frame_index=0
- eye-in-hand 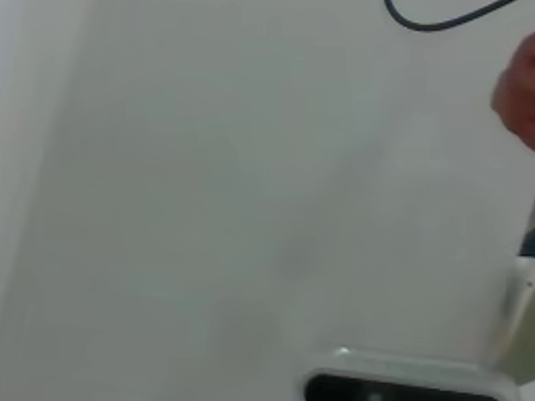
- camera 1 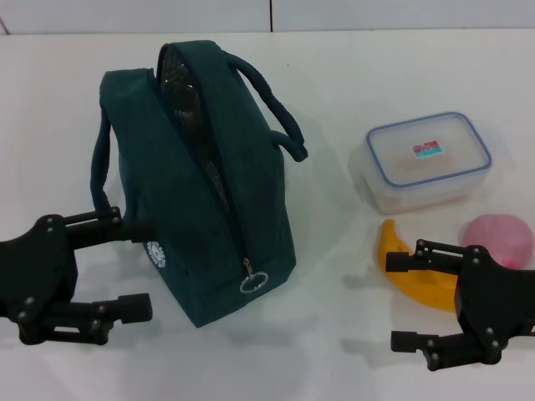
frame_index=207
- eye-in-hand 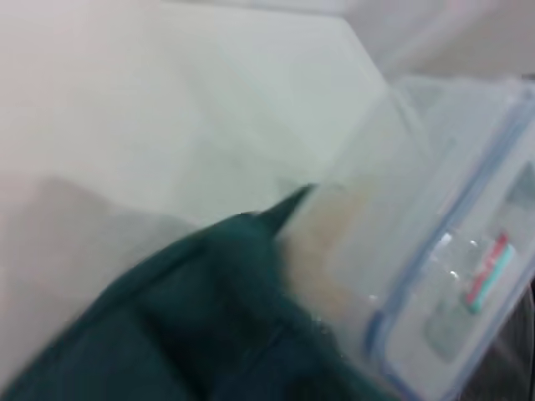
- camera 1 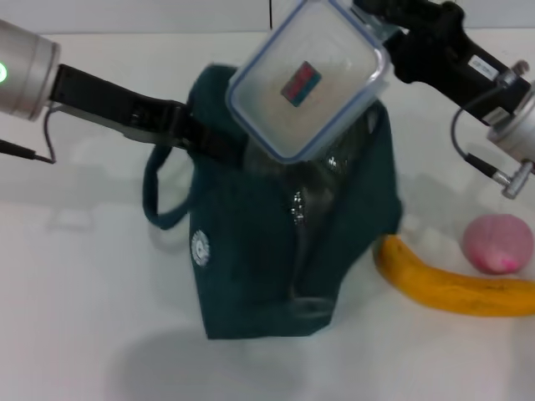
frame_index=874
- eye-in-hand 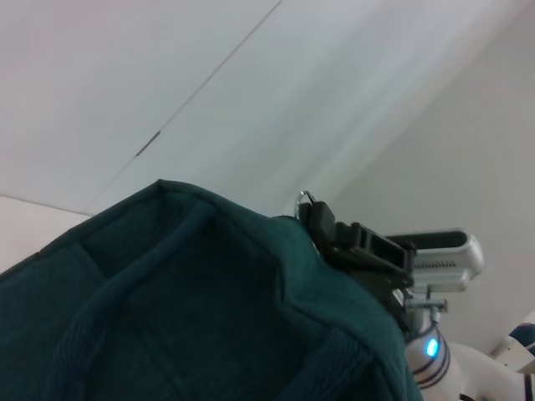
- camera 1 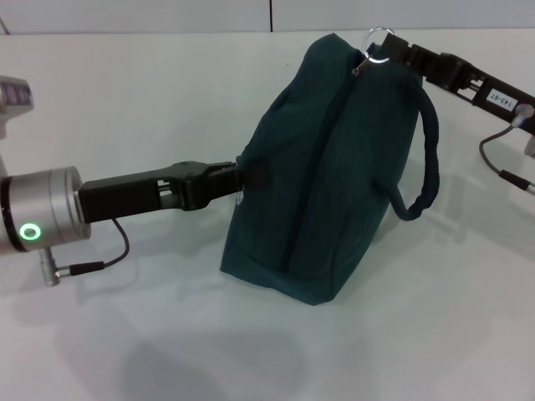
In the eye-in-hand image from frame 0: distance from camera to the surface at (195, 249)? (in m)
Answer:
1.62m
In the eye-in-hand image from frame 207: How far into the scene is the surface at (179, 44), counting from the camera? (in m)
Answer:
0.49m
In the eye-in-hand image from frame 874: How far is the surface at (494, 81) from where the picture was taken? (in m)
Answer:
1.49m
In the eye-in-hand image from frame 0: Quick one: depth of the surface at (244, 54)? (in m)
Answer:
1.63m
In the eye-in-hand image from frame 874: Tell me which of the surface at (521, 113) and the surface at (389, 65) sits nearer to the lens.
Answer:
the surface at (389, 65)
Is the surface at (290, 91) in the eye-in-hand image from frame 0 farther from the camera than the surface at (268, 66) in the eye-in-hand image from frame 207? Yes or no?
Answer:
yes
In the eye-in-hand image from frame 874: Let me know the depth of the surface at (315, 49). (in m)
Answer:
0.73m
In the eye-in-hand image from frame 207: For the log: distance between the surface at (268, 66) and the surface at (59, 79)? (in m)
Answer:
0.27m
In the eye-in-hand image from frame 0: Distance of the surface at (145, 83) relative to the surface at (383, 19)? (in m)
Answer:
0.32m
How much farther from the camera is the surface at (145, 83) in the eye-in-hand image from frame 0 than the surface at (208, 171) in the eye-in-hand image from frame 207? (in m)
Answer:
1.18m
